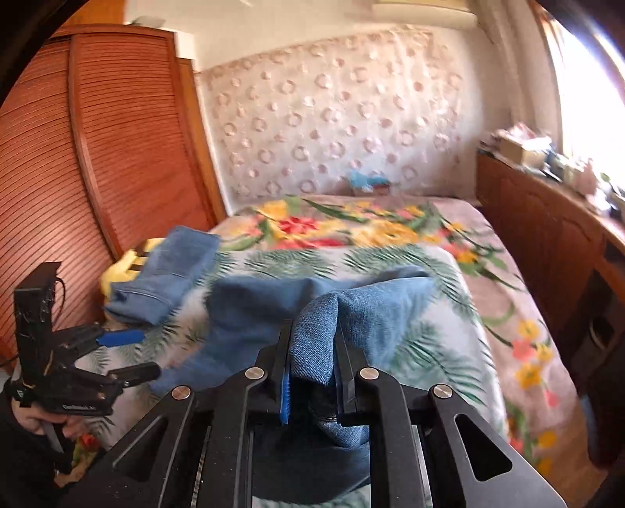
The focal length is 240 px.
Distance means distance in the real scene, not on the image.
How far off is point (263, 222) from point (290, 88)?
1.209m

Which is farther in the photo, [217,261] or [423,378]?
[217,261]

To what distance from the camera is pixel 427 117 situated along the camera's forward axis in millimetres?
1393

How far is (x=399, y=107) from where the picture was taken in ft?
4.658

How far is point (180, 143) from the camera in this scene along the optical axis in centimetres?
96.1

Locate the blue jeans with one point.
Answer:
[274, 313]

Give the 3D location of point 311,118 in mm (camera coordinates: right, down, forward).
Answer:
(3, -1142, 1611)

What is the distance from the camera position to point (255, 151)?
1.832 m

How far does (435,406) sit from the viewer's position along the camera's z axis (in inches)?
2.45

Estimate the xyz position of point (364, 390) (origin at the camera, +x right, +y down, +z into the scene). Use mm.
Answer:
(19, 42, 75)

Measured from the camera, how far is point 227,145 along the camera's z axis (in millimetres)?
1839

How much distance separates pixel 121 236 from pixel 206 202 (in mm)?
593

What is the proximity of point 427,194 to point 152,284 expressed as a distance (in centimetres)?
194.1

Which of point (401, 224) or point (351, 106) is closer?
point (401, 224)

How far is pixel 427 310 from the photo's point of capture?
273mm

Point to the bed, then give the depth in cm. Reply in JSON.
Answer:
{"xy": [430, 258], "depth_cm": 36.1}

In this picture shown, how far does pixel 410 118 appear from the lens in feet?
4.732

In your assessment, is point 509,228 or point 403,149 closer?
point 509,228

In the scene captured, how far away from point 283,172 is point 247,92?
30.64 inches
